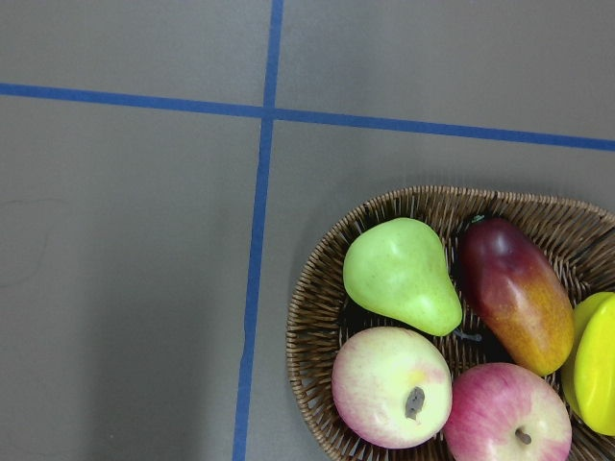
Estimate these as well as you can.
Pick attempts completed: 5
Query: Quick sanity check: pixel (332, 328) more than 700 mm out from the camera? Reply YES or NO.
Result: NO
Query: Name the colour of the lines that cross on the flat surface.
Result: The lines are blue.
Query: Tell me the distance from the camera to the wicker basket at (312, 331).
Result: approximately 335 mm
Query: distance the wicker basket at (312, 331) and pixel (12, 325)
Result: approximately 235 mm
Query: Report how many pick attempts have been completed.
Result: 5 pick attempts
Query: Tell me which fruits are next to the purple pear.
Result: The pear is green, not purple, and it sits next to an apple and a mango-like fruit.
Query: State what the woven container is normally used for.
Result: Holding or carrying things
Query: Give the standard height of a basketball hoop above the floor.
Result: 10 feet (about 3.05 m)
